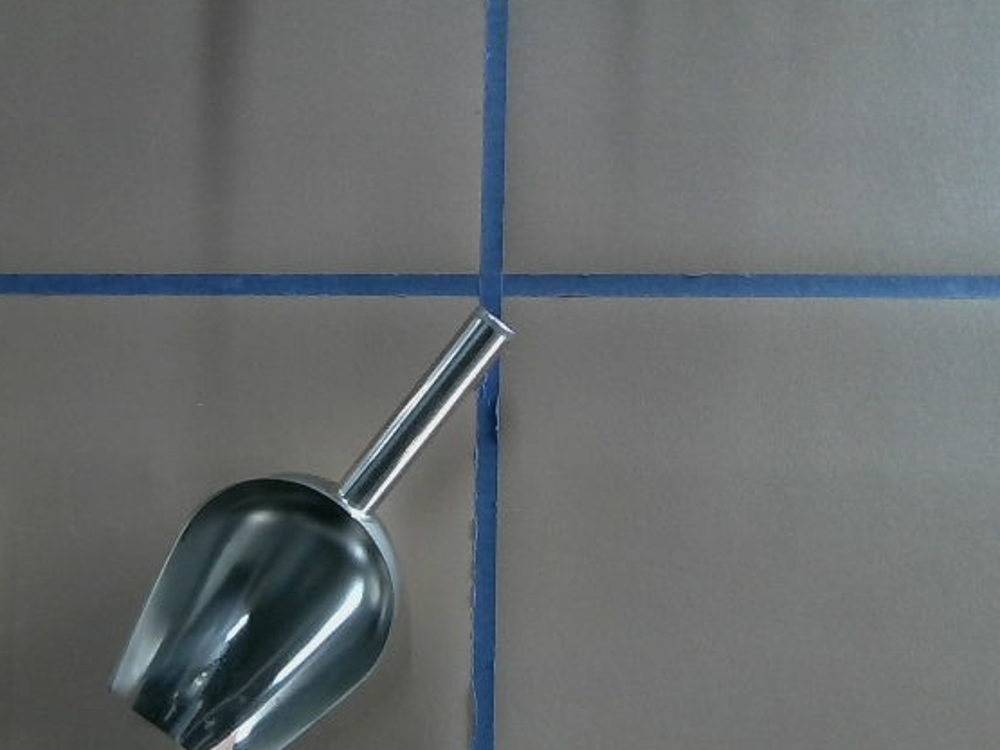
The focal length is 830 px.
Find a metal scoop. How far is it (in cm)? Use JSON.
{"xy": [265, 617], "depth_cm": 34.5}
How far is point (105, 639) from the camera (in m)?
0.387
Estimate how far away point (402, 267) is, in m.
0.384
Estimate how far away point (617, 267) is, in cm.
37.6
